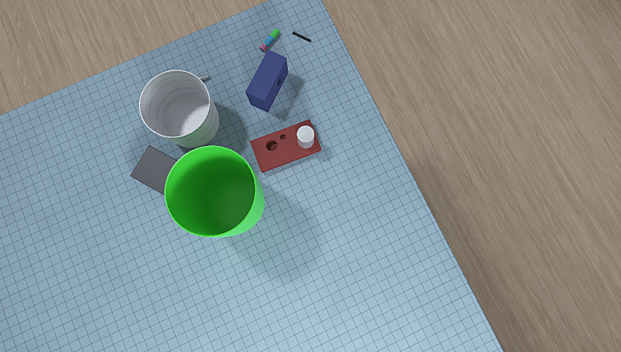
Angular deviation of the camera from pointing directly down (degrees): 9 deg
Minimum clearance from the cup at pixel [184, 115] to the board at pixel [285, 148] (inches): 2.3in
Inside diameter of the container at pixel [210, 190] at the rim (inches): 4.2in
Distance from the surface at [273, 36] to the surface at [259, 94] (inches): 5.1in
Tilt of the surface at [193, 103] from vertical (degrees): 90 deg
